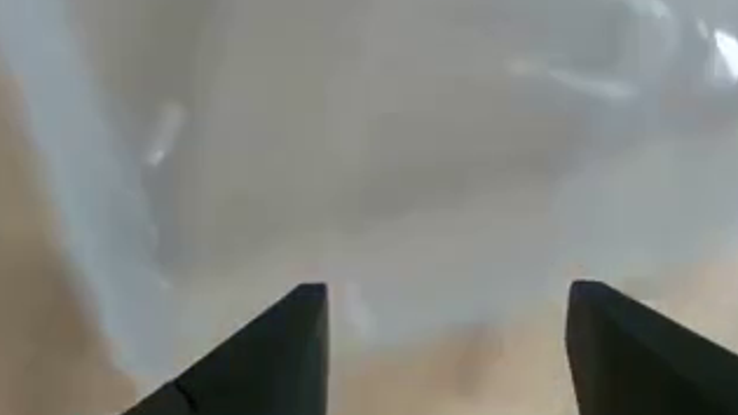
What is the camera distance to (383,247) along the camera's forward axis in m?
0.192

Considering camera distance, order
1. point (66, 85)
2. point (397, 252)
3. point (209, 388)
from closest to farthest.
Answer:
point (209, 388) → point (66, 85) → point (397, 252)

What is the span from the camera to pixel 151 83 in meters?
0.161

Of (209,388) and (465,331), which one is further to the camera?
(465,331)

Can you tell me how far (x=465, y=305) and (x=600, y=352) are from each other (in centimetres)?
11.3

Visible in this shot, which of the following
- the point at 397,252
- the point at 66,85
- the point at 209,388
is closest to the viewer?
the point at 209,388

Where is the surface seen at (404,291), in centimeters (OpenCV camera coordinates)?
(0.9, 2.2, 19.8)

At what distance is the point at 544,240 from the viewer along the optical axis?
0.205 m

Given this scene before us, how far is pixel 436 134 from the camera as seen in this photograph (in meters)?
0.184

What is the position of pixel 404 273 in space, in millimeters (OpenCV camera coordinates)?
(9, 17, 197)

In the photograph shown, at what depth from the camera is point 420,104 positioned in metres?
0.179

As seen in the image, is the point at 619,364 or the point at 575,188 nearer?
the point at 619,364

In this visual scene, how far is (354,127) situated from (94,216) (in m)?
0.061

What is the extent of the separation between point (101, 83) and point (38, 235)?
0.037m

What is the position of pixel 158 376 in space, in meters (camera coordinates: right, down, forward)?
(-0.051, 0.041, 0.188)

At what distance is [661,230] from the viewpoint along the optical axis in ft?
0.707

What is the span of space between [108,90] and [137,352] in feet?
0.209

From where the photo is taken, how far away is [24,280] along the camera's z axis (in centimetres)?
17.0

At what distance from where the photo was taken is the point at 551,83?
0.612 ft

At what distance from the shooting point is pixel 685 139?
0.674 ft

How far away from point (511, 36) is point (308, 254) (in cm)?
7.1
